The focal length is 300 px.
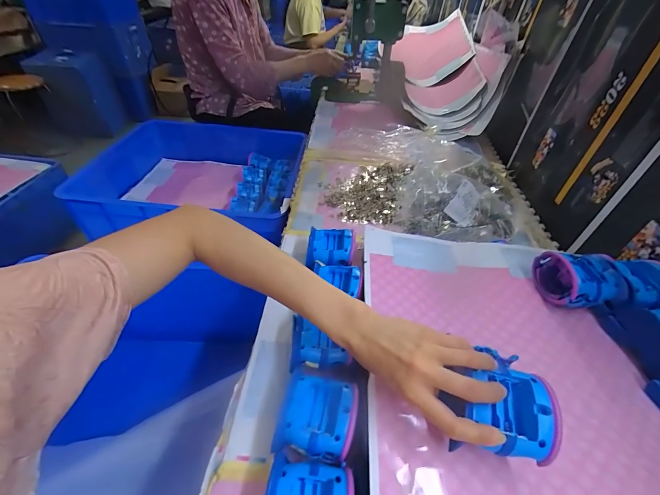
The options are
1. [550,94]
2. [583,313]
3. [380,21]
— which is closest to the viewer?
[583,313]

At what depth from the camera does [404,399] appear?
0.33 m

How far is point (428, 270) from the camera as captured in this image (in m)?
0.49

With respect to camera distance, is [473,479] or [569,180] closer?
[473,479]

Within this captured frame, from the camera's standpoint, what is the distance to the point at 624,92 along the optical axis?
53.8cm

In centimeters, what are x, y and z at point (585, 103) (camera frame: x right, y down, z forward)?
(55.3, -31.1, 65.1)

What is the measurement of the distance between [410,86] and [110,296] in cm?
142.6

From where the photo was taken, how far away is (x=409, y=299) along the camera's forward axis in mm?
432

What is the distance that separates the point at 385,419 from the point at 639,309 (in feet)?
1.21

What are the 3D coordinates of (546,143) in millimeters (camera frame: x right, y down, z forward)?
(541, -261, 750)

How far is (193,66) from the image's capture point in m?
1.06

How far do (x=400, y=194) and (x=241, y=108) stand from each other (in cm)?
73.7

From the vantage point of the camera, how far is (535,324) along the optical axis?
0.42 metres

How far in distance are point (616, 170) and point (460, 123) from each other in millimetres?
575

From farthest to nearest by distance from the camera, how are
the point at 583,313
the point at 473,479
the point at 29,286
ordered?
the point at 583,313 → the point at 473,479 → the point at 29,286

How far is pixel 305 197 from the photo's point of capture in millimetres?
725

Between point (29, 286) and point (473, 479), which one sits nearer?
point (29, 286)

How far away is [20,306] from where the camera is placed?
19.2 cm

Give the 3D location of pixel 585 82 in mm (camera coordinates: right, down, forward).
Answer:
(550, -355, 647)

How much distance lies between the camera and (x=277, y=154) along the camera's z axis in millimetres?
1128

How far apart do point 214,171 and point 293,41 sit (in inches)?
60.01

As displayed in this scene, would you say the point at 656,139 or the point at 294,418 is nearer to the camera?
the point at 294,418

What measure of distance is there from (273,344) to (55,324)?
280 millimetres
